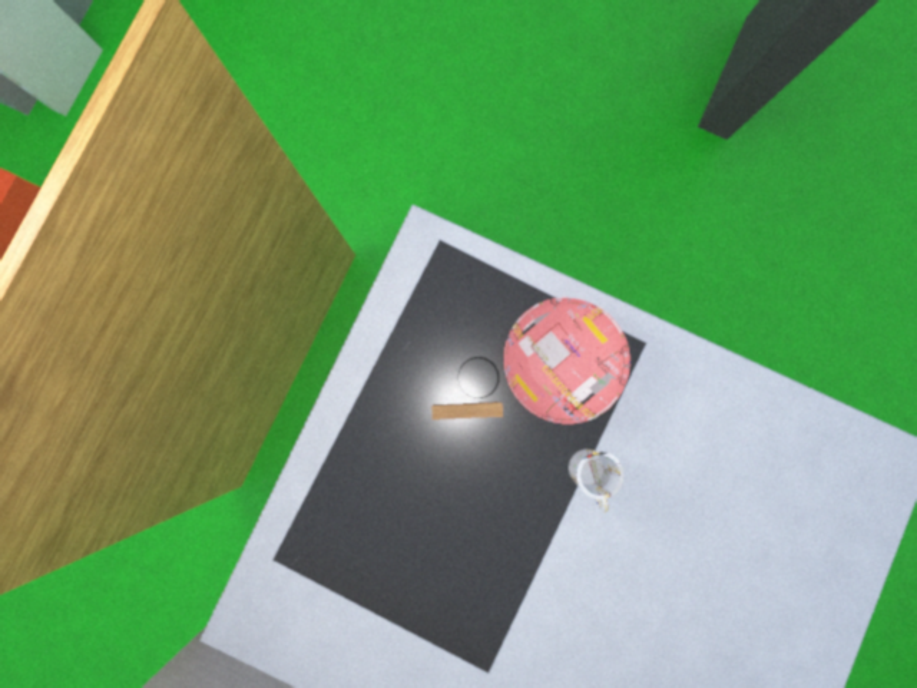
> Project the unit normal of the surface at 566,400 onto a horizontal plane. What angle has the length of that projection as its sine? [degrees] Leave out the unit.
35
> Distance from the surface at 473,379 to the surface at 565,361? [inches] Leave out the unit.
6.2
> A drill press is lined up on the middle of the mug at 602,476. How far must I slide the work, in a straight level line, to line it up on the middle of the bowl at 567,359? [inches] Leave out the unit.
7.2
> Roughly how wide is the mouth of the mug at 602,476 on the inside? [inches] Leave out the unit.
2.4
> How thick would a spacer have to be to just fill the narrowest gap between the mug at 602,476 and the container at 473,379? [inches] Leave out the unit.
6.6
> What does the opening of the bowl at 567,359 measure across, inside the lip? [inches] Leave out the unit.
7.8
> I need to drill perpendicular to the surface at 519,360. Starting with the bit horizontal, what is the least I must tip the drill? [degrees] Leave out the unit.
52
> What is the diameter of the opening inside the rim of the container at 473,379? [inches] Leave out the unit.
2.7
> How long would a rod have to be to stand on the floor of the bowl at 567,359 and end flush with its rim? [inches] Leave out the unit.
2.0
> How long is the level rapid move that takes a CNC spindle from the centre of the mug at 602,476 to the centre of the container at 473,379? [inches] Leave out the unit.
9.3
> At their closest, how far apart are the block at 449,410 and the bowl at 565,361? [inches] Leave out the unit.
1.0
